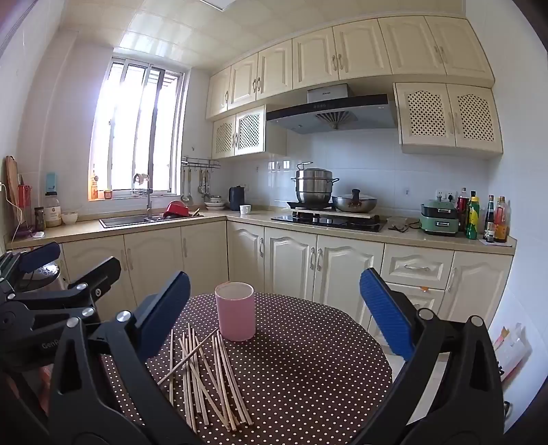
Find the depth of the chopsticks located at (200,378). A rough figure will do. Say it as you would aloud.
Answer: twenty-six centimetres
Range to the cloth located at (308,370)? A rough figure will do. Say it as you would aloud.
Answer: thirty centimetres
Of the holder located at (235,315) and point (113,112), which lies nearer to the camera?
Answer: the holder located at (235,315)
what depth is point (417,150) at
A rough figure will do. Say it as you would aloud.
Answer: one hundred eighteen centimetres
How far is point (125,151) from me, looking through this camera? A rough figure will do. Say it as you would aloud.
Answer: one hundred fifty-two centimetres
Compute the norm of the vector from the holder located at (235,315) to the chopsticks located at (200,378). A rough figure will do. Say it as you would aloud.
Answer: fifteen centimetres
How far off is the cloth located at (308,370) from point (185,190)? A rough figure will do. Say it as you would aloud.
Answer: two hundred two centimetres
Is the gap between the camera and point (219,76) smaller than 400 centimetres?
Answer: yes
